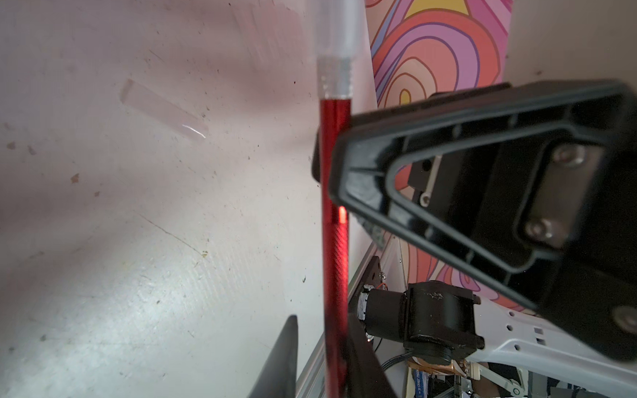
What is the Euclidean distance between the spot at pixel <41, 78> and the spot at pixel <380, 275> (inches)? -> 17.8 inches
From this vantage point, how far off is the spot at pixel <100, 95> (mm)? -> 112 millimetres
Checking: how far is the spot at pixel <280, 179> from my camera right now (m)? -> 0.224 metres
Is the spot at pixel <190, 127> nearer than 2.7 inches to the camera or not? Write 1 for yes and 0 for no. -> 0
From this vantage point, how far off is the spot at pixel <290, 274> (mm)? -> 234 millimetres
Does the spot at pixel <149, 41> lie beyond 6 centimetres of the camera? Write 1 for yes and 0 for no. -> 1
